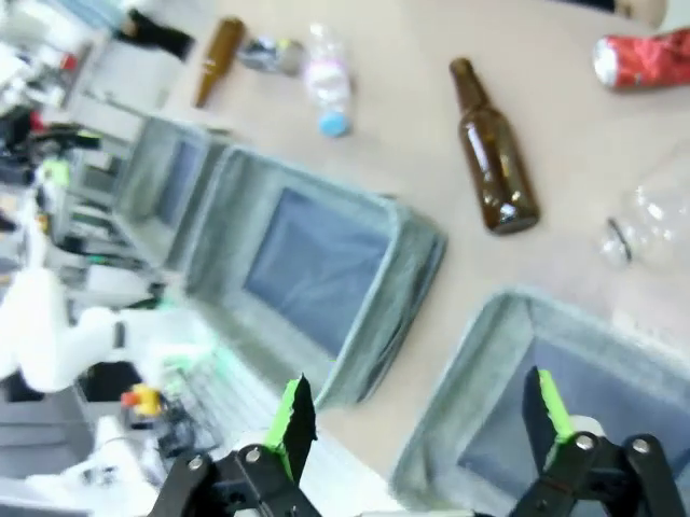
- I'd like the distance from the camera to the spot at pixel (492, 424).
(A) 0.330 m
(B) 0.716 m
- A
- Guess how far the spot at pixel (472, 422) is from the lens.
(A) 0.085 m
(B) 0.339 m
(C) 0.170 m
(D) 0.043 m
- B
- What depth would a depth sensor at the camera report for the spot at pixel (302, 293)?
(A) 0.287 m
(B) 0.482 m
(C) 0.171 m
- B
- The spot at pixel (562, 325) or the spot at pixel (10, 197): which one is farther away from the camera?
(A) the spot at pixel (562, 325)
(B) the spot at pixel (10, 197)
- B
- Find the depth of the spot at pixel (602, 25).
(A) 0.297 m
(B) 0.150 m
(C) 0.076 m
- A
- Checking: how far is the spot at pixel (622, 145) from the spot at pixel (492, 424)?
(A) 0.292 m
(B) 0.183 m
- A
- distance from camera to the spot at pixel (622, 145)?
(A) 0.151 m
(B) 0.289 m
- B
